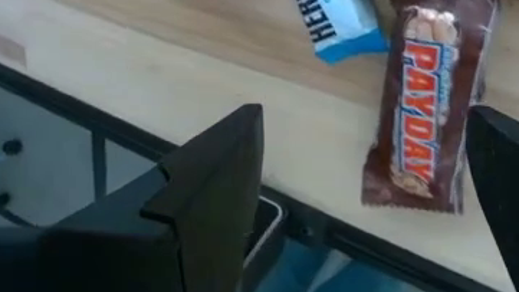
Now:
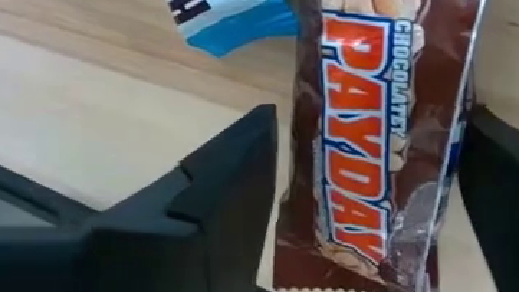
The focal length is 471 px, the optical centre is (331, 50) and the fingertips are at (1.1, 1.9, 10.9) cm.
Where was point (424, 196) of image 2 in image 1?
[456, 139]
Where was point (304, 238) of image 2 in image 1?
[381, 172]
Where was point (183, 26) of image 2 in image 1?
[316, 44]
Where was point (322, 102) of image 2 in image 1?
[401, 87]
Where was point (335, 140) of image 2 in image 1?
[408, 107]
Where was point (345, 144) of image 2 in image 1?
[414, 110]
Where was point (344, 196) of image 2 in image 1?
[411, 141]
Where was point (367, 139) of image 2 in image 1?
[426, 106]
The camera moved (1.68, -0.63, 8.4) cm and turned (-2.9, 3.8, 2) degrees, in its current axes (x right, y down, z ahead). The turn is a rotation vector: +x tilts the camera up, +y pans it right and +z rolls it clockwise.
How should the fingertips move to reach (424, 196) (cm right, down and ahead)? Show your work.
In image 1: (456, 139)
Lens distortion: small
With the camera's turn undone = (456, 139) rotated by (2.9, -3.8, -2) degrees = (425, 110)
Shift in y = 110 - 196 = -86 px
Pixels from centre = 110 - 50 = 60 px
Depth = (focal length * move down - pixels from centre * move ahead) / shift = (471 * (-0.63) - 60 * 8.4) / (-86) = (-296.73 - 504) / (-86) = -800.73 / (-86) = 9.3 cm
Right of the camera = (x - centre x) * depth / focal length = (424 - 331) * 9.3 / 471 = 1.8 cm
Down from the camera = (y - centre y) * depth / focal length = (196 - 50) * 9.3 / 471 = 2.9 cm
From the fingertips = (right, down, depth) - fingertips = (1.8, 2.9, 9.3) - (1.1, 1.9, 10.9) = (0.7, 1.0, -1.6) cm
Would the fingertips close on that exact spot? yes
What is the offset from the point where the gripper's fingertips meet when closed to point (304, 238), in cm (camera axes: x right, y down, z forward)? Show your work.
In image 1: (381, 172)
Lens distortion: small
With the camera's turn undone = (381, 172) rotated by (2.9, -3.8, -2) degrees = (353, 145)
Shift in y = 145 - 238 = -93 px
Pixels from centre = 145 - 50 = 95 px
Depth = (focal length * move down - pixels from centre * move ahead) / shift = (471 * (-0.63) - 95 * 8.4) / (-93) = (-296.73 - 798) / (-93) = -1094.73 / (-93) = 11.8 cm
Right of the camera = (x - centre x) * depth / focal length = (304 - 331) * 11.8 / 471 = -0.7 cm
Down from the camera = (y - centre y) * depth / focal length = (238 - 50) * 11.8 / 471 = 4.7 cm
From the fingertips = (right, down, depth) - fingertips = (-0.7, 4.7, 11.8) - (1.1, 1.9, 10.9) = (-1.8, 2.8, 0.9) cm
Would the fingertips close on that exact spot? no
